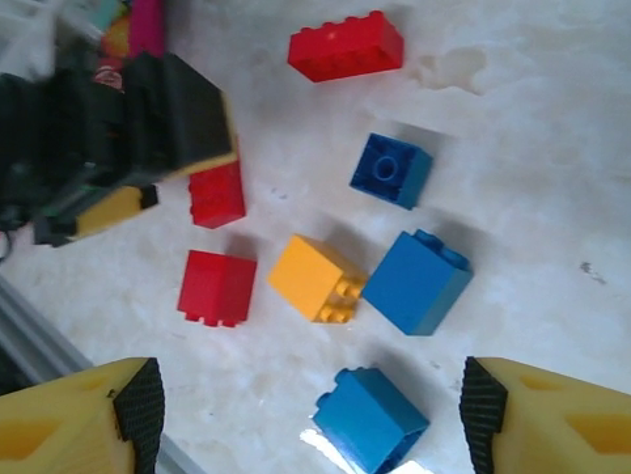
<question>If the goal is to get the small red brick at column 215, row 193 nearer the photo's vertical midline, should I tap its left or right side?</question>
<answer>left</answer>
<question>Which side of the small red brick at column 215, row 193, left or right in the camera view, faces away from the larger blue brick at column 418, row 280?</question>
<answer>left</answer>
